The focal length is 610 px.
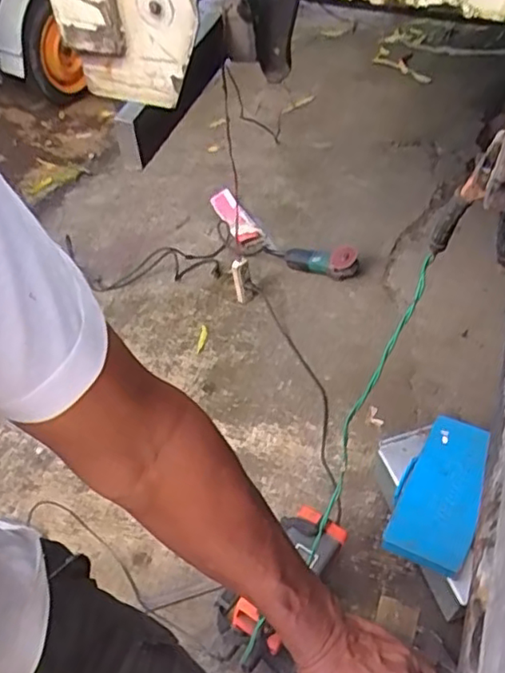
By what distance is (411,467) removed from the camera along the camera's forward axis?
1178mm

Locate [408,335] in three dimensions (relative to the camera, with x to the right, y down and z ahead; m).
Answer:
(0.403, 0.001, 1.571)

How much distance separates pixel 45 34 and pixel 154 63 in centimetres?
196.3

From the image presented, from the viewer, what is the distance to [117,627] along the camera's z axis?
53.5cm

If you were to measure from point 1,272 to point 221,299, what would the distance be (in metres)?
1.574

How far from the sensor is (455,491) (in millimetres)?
1110

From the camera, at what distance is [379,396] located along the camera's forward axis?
149.1 centimetres

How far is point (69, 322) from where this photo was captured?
30.2cm

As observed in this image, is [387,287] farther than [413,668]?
Yes

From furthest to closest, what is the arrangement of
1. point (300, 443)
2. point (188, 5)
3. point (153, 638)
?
1. point (300, 443)
2. point (188, 5)
3. point (153, 638)

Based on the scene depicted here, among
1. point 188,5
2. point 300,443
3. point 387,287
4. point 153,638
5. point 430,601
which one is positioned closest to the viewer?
point 153,638

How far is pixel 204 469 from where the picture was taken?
392 millimetres

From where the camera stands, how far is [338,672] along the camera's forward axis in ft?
1.498

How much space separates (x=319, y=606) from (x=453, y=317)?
1.265 m

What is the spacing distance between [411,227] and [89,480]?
1.610 metres

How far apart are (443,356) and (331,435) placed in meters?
0.372

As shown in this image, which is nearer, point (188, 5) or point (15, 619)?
point (15, 619)

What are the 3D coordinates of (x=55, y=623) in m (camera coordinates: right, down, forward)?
(-0.161, 0.235, 0.488)

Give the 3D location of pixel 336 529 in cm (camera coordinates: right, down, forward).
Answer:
(16.0, 36.7, 112.1)

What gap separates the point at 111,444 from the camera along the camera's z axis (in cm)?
34.8

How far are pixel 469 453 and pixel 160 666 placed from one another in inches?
30.82

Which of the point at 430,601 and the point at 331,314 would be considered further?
the point at 331,314

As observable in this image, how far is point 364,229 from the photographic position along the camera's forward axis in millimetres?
1924
